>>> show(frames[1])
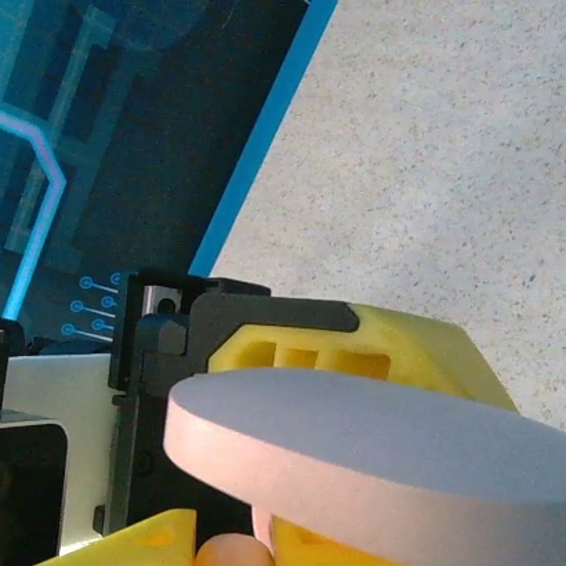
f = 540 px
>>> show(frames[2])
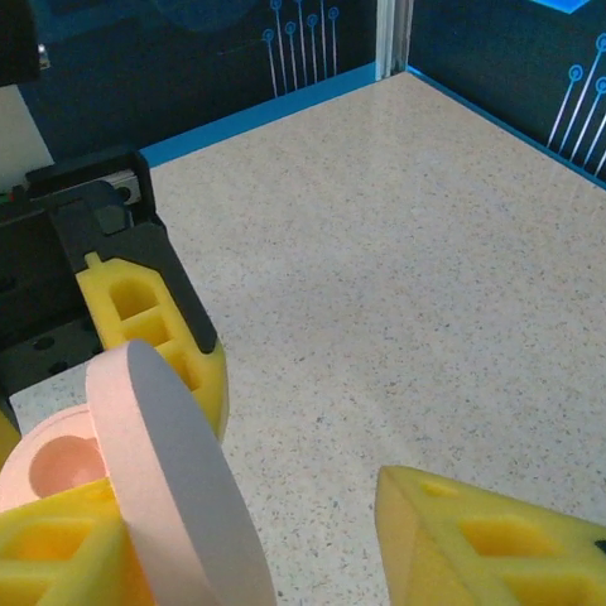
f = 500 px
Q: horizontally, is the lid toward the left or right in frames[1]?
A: right
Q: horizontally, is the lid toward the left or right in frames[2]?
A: left
